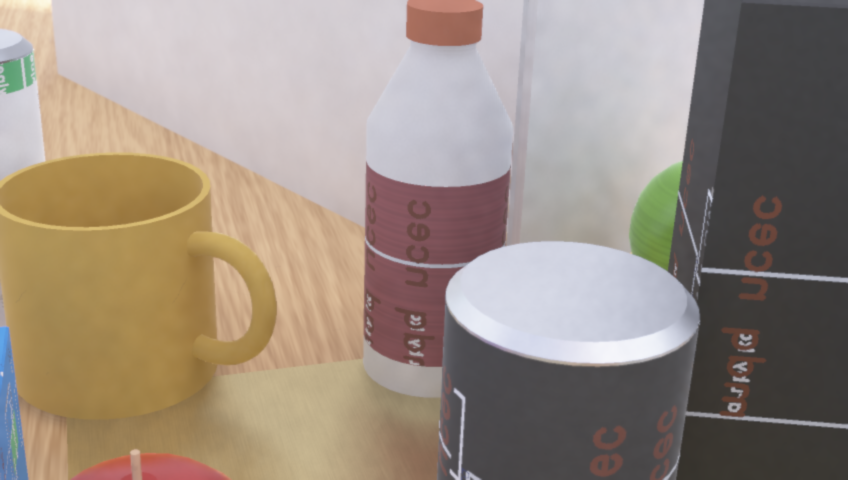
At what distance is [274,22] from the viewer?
0.666m

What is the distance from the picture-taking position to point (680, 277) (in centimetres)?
39.5

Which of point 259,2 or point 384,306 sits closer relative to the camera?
point 384,306

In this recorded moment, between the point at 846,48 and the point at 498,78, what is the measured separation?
0.234 m

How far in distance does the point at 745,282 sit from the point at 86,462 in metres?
0.251

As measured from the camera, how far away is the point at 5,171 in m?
0.483

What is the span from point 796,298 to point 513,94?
0.213m

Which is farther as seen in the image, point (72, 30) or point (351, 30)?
point (72, 30)

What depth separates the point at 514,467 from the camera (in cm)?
31.7

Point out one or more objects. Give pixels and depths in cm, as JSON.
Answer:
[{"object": "mug", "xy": [119, 284], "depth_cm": 43.4}]

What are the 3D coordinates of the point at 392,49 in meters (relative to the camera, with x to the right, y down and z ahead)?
(-0.016, -0.100, 0.591)

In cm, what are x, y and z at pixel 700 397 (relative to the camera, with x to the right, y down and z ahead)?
(9.1, 5.2, 37.1)

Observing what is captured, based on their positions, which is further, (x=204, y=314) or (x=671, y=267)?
(x=204, y=314)

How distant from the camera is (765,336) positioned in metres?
0.360

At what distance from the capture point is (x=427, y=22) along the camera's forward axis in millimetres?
431

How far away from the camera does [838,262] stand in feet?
1.140

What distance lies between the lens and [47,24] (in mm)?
1062

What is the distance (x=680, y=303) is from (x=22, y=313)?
0.859 ft
